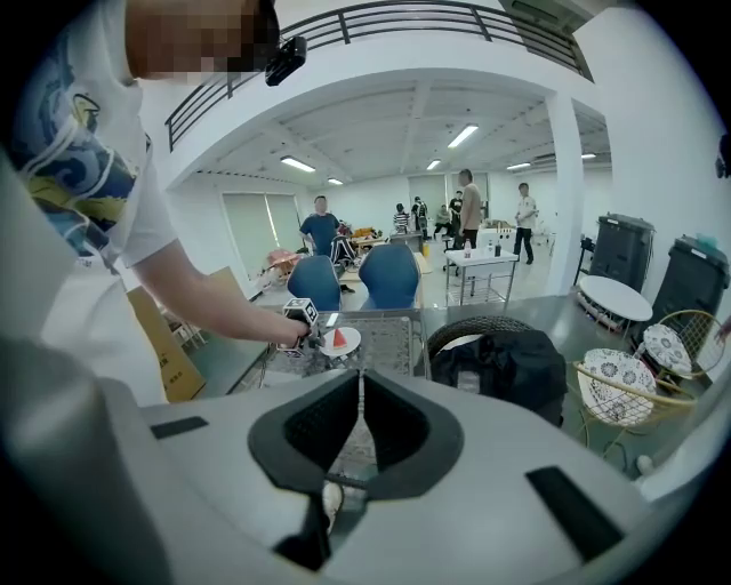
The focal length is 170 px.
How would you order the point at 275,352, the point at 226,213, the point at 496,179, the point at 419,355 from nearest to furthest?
the point at 419,355 < the point at 275,352 < the point at 226,213 < the point at 496,179

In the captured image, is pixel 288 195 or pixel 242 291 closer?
pixel 242 291

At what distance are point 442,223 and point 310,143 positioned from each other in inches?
207.61

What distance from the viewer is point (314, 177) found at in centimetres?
518.9

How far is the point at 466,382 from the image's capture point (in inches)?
20.77

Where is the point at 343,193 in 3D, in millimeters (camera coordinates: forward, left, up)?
(5970, 764, 3450)

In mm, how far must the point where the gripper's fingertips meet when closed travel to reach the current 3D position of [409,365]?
443

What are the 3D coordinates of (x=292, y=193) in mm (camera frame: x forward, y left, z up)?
(5589, 2575, 3363)

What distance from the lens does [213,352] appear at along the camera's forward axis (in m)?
1.676

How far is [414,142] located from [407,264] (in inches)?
148.75

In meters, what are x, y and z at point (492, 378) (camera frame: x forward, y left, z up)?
(0.475, -0.450, -0.324)

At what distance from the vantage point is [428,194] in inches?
224.84

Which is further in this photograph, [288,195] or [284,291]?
[288,195]

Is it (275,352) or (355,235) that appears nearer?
(275,352)

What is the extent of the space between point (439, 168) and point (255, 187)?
19.749 feet

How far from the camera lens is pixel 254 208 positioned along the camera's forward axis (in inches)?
156.38

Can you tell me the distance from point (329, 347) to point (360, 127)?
3.422 meters

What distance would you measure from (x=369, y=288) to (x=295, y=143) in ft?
9.223

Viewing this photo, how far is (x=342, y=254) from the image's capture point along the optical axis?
216.8 centimetres

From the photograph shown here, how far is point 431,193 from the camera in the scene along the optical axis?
18.654 feet

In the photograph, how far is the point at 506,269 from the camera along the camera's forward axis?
1.591 m

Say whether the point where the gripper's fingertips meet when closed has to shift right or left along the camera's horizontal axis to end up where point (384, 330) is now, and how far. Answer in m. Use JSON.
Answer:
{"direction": "right", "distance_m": 0.088}

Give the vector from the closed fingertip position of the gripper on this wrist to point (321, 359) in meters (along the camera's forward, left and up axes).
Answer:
(0.467, 0.142, -0.207)

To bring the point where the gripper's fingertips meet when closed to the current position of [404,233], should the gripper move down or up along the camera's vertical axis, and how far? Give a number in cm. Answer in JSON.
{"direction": "up", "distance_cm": 136.6}

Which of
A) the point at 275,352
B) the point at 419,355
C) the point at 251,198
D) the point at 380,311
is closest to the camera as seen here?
the point at 419,355

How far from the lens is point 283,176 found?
4379 millimetres

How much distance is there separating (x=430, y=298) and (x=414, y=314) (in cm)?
203.6
